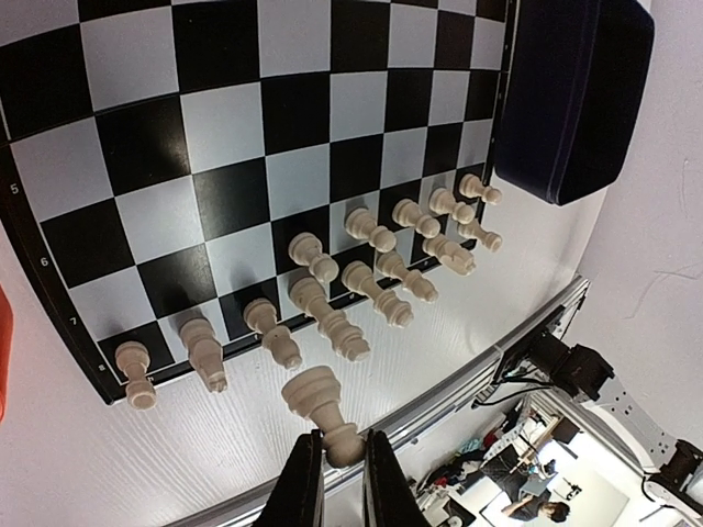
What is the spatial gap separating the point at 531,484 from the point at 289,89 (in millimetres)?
3276

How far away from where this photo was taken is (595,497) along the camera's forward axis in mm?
2719

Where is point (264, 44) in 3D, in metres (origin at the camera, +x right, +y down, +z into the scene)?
(-0.029, -0.080, 0.123)

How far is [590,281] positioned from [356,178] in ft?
2.164

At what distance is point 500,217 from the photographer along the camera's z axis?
323 mm

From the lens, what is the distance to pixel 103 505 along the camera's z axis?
21.9 cm

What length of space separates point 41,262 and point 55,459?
0.163 m

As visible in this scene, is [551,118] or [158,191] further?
[551,118]

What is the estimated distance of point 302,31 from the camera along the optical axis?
128mm

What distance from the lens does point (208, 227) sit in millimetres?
151

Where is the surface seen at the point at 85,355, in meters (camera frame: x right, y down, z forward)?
(-0.119, 0.046, 0.142)

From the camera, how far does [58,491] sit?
184mm

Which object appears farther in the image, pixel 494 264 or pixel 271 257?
pixel 494 264

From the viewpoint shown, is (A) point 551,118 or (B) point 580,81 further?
(A) point 551,118

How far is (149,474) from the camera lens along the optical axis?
0.758 ft

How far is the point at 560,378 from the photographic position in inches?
19.77

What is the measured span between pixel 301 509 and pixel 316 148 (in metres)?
0.140

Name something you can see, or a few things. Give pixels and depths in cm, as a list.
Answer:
- cream pawn [316, 404]: 9.4 cm
- white rows [363, 280]: 20.6 cm
